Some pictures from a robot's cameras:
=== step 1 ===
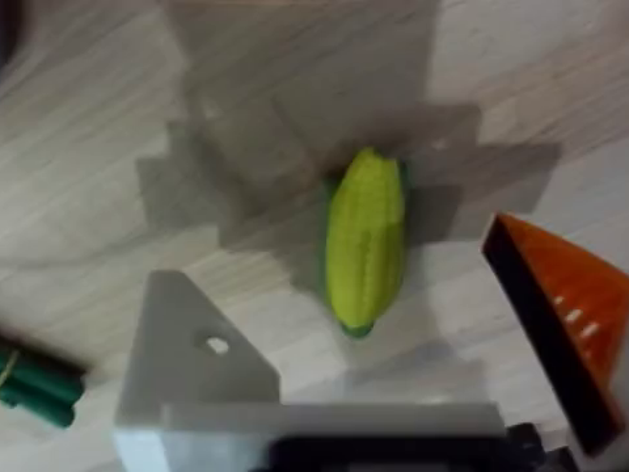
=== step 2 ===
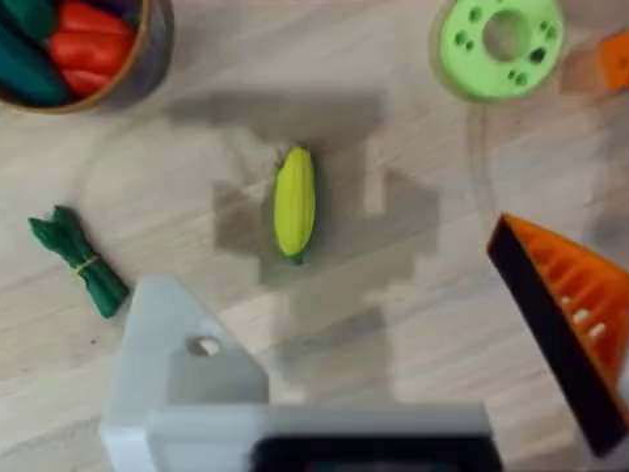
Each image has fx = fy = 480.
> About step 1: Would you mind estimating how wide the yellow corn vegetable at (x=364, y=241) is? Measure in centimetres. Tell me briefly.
Looks like 3.2 cm.
